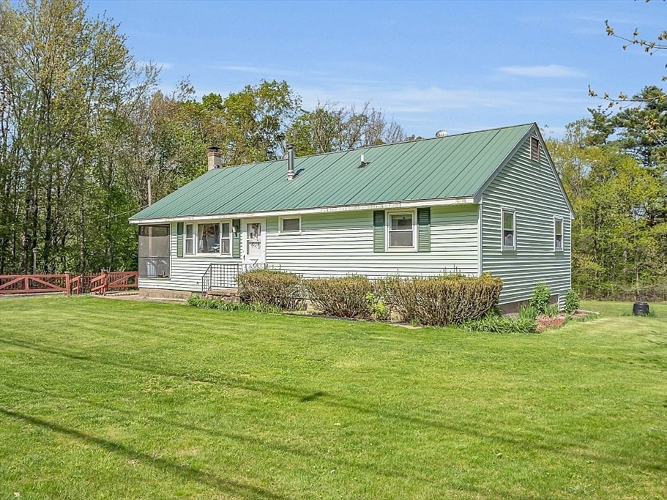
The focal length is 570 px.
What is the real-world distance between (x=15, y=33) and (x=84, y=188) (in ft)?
24.5

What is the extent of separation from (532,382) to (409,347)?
104 inches

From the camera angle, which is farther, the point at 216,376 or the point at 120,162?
the point at 120,162

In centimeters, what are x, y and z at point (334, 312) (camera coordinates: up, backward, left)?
(-156, -1402, -3)

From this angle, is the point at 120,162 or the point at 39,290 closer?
the point at 39,290

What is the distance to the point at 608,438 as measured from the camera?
5.15 metres

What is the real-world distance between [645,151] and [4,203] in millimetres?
33053

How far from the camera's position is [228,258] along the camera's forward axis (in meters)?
18.3

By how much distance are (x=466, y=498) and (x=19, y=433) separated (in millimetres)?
3836

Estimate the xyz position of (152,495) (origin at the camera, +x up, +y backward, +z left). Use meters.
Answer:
(-1.66, -3.79, 1.22)

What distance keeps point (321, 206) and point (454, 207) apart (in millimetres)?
3763

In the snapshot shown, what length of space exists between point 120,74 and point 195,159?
6467 mm

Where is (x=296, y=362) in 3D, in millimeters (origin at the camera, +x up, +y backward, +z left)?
(-1627, -8223, 533)

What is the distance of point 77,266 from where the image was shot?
2929cm

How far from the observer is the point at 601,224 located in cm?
3067

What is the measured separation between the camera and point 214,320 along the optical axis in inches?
509

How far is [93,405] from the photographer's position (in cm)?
578

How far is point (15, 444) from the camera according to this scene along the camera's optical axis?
466 centimetres

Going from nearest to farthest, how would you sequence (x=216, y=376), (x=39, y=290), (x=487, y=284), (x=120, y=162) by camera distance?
(x=216, y=376) < (x=487, y=284) < (x=39, y=290) < (x=120, y=162)

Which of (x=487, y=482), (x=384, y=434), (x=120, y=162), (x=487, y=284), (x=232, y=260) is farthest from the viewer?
(x=120, y=162)

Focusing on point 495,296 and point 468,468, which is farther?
point 495,296

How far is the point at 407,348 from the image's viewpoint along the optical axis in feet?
31.1

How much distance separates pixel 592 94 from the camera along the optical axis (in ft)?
20.5
